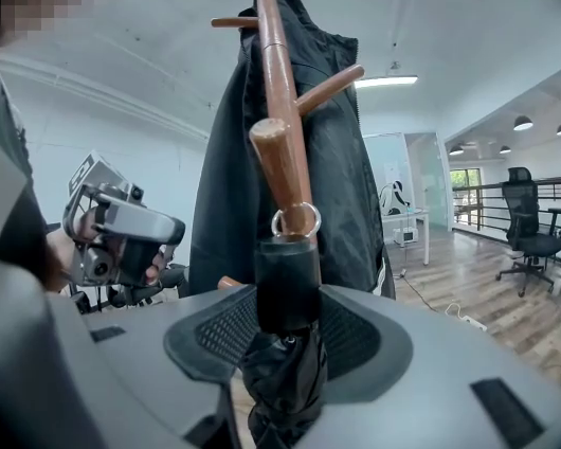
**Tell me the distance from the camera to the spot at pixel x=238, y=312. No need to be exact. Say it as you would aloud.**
three inches

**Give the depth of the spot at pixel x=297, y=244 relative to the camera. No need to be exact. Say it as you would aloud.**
four inches

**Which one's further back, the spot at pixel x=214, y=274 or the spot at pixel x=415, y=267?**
the spot at pixel x=415, y=267

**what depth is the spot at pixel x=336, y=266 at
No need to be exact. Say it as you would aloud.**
six inches

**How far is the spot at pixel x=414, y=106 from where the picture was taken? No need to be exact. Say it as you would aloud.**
ninety-five inches

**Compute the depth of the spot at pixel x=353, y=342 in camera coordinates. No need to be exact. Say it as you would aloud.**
three inches

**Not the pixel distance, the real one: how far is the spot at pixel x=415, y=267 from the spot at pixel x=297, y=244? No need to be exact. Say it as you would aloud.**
one hundred inches

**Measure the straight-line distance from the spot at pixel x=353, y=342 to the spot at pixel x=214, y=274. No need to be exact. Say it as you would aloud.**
eight inches

